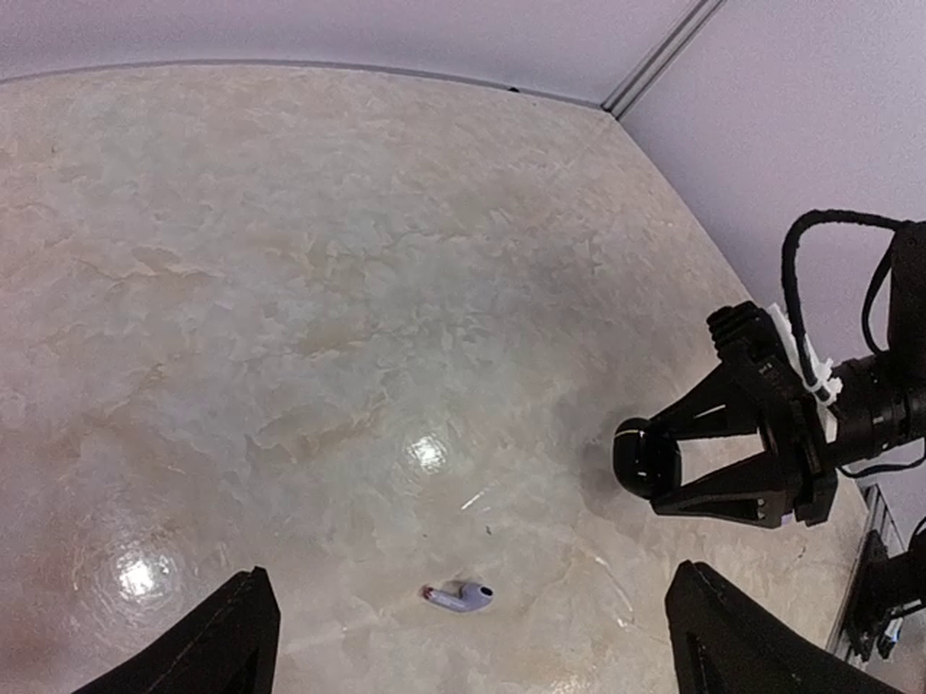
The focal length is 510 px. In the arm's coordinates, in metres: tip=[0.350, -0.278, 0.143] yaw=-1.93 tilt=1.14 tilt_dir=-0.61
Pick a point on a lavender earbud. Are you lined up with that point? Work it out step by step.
Lavender earbud: pixel (460, 594)
Going straight down, the gripper lands at: (322, 630)
Gap right in the image ≈ 0.067 m
Gap up in the image ≈ 0.023 m
Image right, in the arm's axes = (cos(yaw), sin(yaw)) = (cos(-1.93), sin(-1.93)) = (-0.352, -0.936)
Image up, in the arm's axes = (-sin(yaw), cos(yaw)) = (0.936, -0.352)
Move = gap right × image right + gap up × image up = 0.067 × (-0.352, -0.936) + 0.023 × (0.936, -0.352) = (-0.002, -0.071) m
Goal = tip + move = (0.350, -0.278) + (-0.002, -0.071) = (0.348, -0.349) m
Length of the move = √((-0.002)² + (-0.071)²) = 0.071 m
Lined up (within 0.02 m)? 0.071 ≥ 0.02, so no
